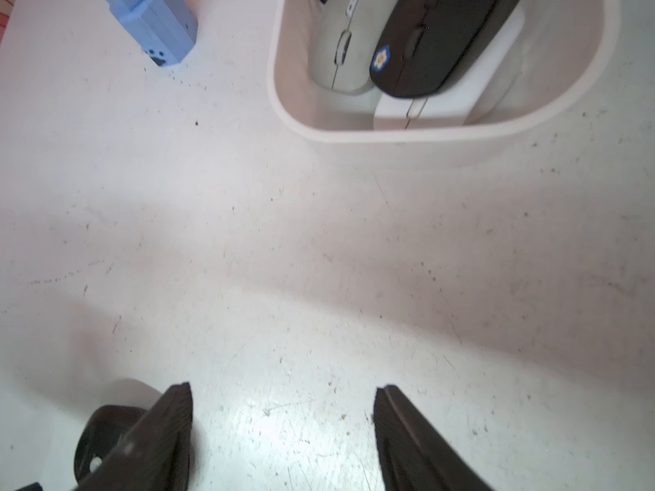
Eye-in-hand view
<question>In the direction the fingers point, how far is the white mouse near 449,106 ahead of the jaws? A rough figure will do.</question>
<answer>That'd be 0.13 m.</answer>
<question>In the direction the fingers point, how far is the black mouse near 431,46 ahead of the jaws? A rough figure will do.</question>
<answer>That'd be 0.13 m.</answer>
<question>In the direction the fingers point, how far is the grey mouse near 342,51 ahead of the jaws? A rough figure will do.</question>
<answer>That'd be 0.18 m.</answer>
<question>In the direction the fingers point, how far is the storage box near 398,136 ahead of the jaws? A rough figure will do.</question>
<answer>That'd be 0.09 m.</answer>
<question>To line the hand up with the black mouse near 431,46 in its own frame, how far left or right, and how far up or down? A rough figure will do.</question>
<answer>Go 0.08 m to the right and 0.11 m up.</answer>
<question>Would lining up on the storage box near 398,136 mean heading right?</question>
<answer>yes</answer>
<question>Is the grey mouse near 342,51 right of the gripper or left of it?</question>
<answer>Confirmed: right.</answer>
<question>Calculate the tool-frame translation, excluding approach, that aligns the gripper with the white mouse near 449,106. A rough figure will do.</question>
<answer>To line the gripper up with the white mouse near 449,106 in its own frame, it should move 0.10 m to the right and 0.08 m up.</answer>
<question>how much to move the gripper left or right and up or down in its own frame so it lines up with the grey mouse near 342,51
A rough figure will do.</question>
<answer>The sideways and vertical offset from the gripper's axis to the grey mouse near 342,51 is 0.04 m to the right and 0.12 m up.</answer>
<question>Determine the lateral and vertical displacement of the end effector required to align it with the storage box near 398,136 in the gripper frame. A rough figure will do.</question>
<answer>Aligning the claw with the storage box near 398,136 in the gripper's frame takes 0.06 m to the right and 0.07 m up.</answer>
